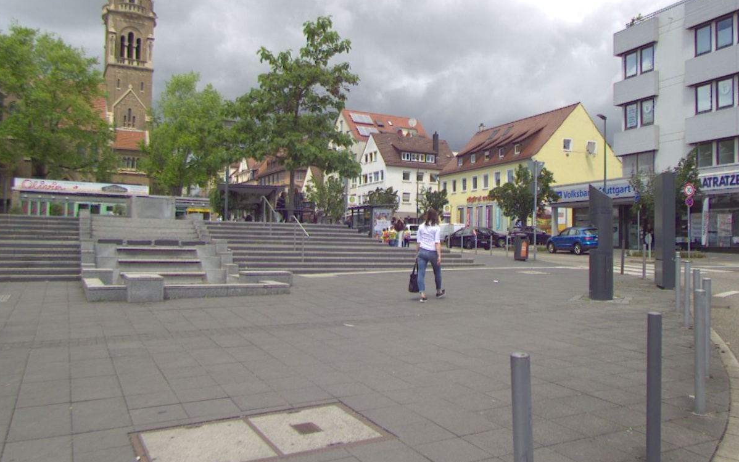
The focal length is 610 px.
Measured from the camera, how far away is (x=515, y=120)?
66.9 metres

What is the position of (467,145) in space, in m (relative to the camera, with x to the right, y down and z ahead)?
(11.58, -9.73, 72.09)

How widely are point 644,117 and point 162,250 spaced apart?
121ft

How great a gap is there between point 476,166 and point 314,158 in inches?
1731

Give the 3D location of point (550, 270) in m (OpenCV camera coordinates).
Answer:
(5.40, 1.14, 18.46)

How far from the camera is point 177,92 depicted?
70.1 m

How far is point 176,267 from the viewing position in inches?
641

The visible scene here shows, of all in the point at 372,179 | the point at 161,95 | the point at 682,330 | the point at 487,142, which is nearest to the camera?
the point at 682,330

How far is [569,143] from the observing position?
58315 mm

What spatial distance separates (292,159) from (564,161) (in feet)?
136

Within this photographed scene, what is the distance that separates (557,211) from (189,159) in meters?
41.3

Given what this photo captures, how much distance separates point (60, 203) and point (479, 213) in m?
41.4

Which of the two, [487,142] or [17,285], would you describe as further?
[487,142]

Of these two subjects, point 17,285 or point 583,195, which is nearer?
point 17,285

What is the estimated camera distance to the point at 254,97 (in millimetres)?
22683

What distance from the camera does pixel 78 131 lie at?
65789 mm

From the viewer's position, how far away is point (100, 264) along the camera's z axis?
1544 cm

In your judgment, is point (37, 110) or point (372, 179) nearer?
point (37, 110)

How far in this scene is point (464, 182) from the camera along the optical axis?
67.2 m

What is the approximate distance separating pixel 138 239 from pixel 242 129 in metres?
6.76

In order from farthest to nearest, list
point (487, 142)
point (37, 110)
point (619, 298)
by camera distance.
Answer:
point (487, 142)
point (37, 110)
point (619, 298)

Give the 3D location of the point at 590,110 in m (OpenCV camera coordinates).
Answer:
(21.17, -11.18, 58.93)

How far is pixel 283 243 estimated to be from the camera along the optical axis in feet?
65.0
